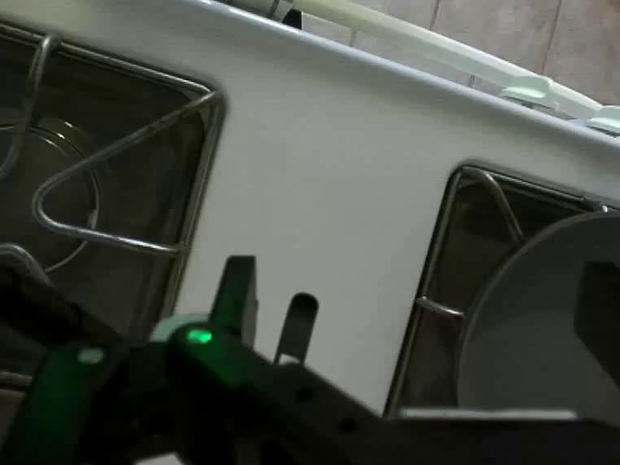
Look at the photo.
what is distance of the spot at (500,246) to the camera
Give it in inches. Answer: 17.9
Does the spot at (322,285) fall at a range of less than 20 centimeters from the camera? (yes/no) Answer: no
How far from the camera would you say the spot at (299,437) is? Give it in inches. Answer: 3.3
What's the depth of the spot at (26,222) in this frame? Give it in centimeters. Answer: 36.4
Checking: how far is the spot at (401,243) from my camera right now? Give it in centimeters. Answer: 43.2
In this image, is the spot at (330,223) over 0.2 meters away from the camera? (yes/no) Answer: yes
